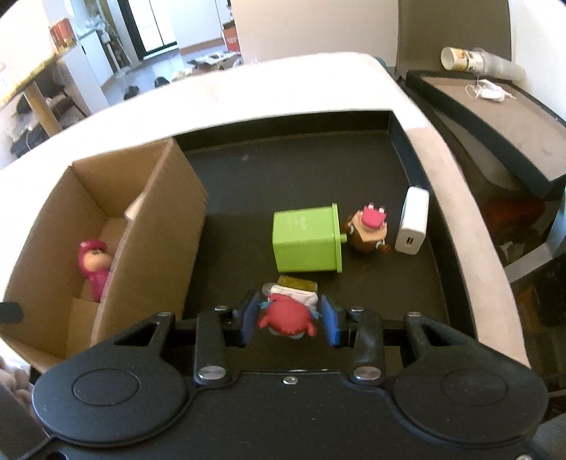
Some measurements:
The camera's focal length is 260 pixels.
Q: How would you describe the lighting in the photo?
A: The scene is lit by fairly bright, soft light, with the background appearing especially bright.
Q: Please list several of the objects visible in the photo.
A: Cardboard box, black tray, green cube, small figures, white block, gripper
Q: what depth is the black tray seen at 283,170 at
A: 0.279 meters
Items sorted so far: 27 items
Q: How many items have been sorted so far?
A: 27 items
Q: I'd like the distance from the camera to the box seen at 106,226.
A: 0.254 meters
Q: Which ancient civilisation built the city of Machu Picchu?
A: The Inca civilisation
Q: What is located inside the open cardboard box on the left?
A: A small figure with a dark pink head and body is inside the cardboard box.
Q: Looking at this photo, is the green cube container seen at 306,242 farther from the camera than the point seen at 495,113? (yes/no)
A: No
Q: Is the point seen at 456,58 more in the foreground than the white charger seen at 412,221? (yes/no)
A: No
